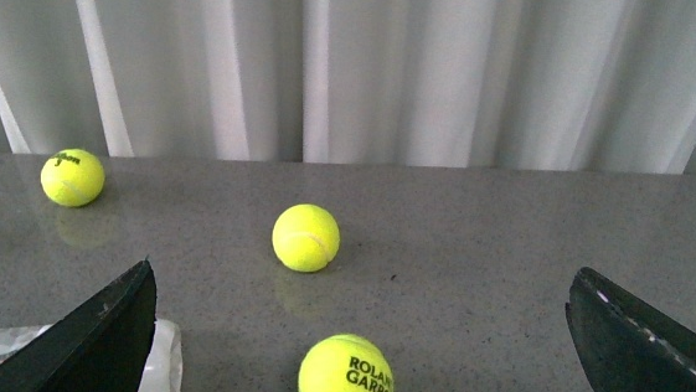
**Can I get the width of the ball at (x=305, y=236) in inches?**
about 2.6 inches

